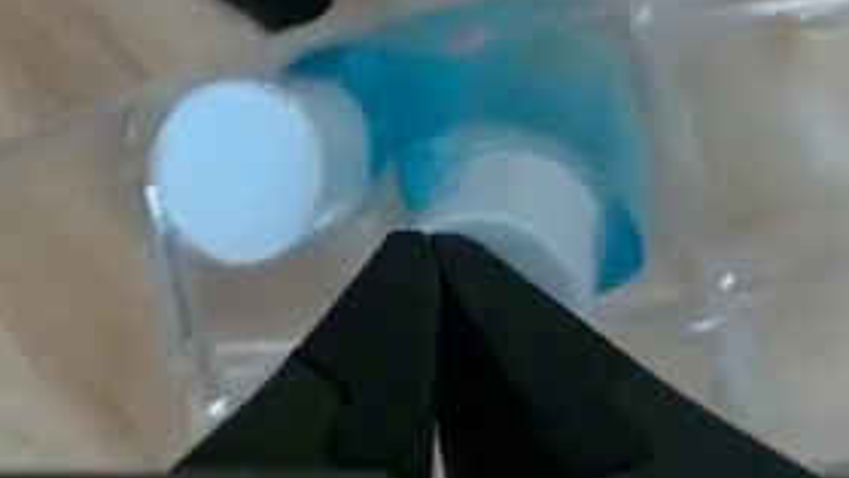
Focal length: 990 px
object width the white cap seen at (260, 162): 1 inch
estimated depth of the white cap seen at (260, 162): 5 inches
